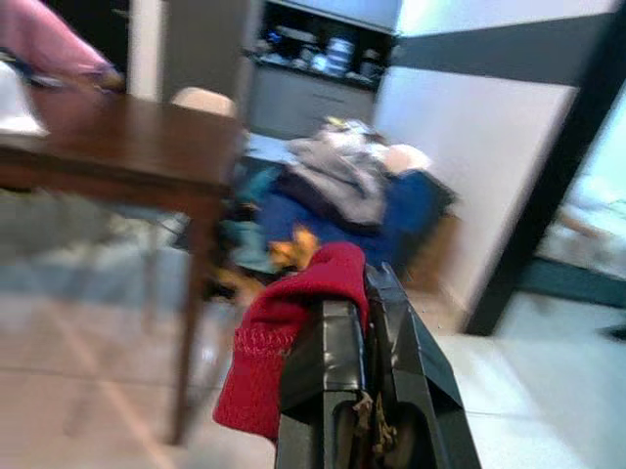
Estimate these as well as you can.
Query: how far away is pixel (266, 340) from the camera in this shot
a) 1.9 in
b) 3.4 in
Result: b
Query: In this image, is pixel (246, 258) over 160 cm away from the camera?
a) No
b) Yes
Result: a
